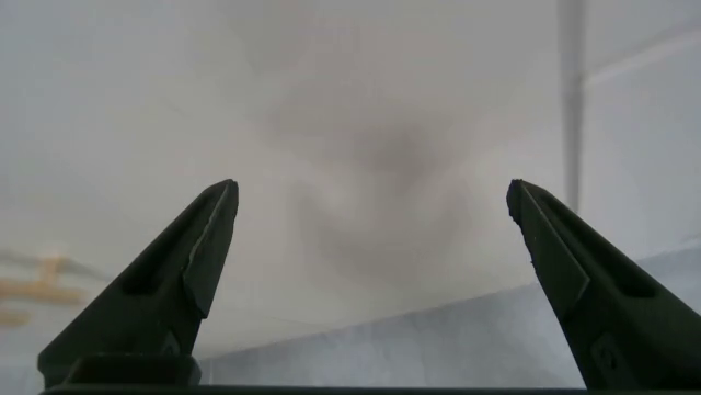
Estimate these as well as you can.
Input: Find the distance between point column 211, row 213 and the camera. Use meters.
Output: 0.107 m
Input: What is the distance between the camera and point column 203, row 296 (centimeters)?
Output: 9.6 cm
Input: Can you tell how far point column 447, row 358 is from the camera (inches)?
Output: 25.4 in
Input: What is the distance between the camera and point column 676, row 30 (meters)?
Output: 0.166 m
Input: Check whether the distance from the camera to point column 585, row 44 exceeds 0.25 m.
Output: No
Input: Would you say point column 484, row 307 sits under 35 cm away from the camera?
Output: No
